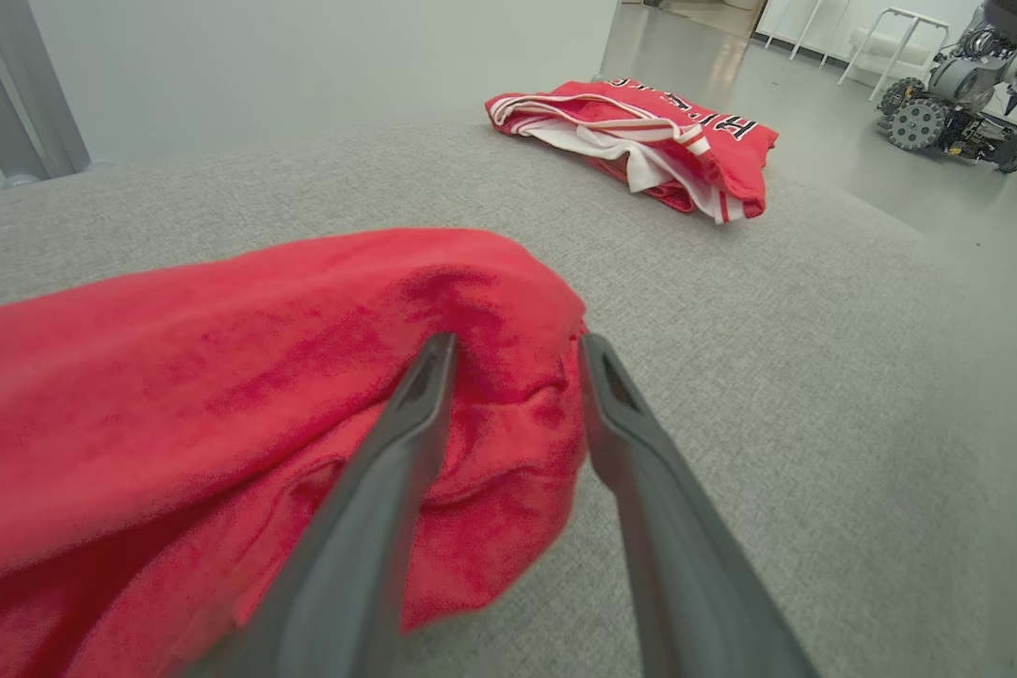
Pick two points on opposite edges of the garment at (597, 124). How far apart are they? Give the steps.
Actual size: about 19.6 cm
Edge pixels: (507, 94), (763, 181)
Size in pixels = sqrt((763 - 507)^2 + (181 - 94)^2) = 270 px
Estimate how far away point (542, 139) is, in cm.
34.1
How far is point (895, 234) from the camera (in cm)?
35.1
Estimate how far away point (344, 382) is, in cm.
10.4
